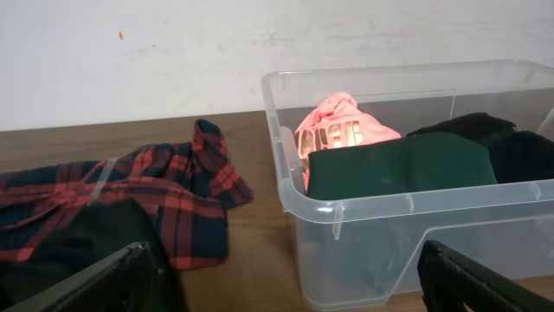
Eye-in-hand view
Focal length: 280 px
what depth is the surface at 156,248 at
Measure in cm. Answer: It's about 25.7 cm away.
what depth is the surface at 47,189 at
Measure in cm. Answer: It's about 34.0 cm away.
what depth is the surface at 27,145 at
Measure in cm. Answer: It's about 52.1 cm away.
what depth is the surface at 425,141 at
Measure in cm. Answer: It's about 29.4 cm away.
